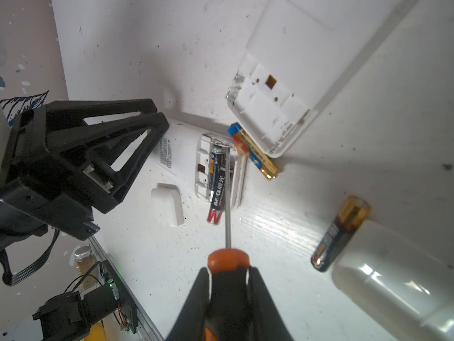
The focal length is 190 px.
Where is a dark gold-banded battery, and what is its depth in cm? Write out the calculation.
Position in the image: (350, 218)
Edges: (318, 270), (361, 199)
Apparent size = √((361 − 318)² + (270 − 199)²) = 83 px
Actual size ≈ 4.3 cm
Depth = focal length × actual size / apparent size = 190 × 4.3 / 83 = 9.8 cm
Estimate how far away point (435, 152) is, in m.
0.073
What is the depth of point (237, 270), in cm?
7.9
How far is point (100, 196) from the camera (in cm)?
14.6
